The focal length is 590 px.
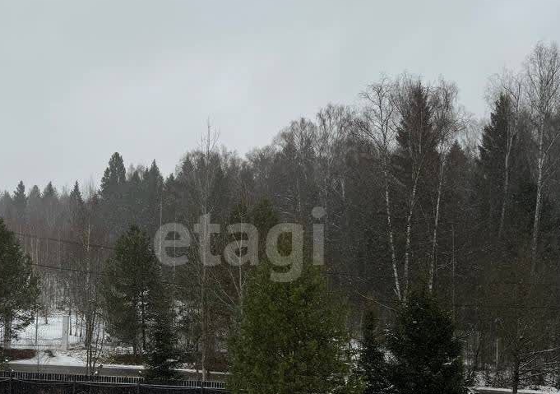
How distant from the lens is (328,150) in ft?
139

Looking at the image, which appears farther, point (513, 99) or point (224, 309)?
point (513, 99)

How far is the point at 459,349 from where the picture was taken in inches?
759

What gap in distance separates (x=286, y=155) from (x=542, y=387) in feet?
100

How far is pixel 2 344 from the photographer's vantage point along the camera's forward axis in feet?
109

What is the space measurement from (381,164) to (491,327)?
9.60 meters

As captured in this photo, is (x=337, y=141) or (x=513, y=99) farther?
(x=337, y=141)

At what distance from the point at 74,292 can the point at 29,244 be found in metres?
18.4

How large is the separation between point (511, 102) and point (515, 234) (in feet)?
29.2

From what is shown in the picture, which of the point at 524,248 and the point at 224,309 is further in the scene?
the point at 524,248

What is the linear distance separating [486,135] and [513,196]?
4.68 m

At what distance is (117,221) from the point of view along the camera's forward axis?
196 ft

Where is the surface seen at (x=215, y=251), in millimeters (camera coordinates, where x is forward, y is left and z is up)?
(25606, 2831, -2388)

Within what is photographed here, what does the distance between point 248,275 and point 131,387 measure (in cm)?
670

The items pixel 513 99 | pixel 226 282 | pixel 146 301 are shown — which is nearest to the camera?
pixel 226 282

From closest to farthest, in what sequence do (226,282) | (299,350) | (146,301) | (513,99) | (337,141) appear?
1. (299,350)
2. (226,282)
3. (146,301)
4. (513,99)
5. (337,141)

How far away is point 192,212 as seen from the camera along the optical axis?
31197 millimetres

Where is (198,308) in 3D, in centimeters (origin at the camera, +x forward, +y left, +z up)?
(2748, 387, -529)

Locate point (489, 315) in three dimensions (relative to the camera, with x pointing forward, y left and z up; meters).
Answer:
(27.72, -9.62, -5.49)

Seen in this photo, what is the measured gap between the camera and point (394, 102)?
91.7ft

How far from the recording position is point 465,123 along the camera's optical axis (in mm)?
32747

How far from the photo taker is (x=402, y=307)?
71.1 ft

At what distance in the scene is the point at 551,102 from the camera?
108ft
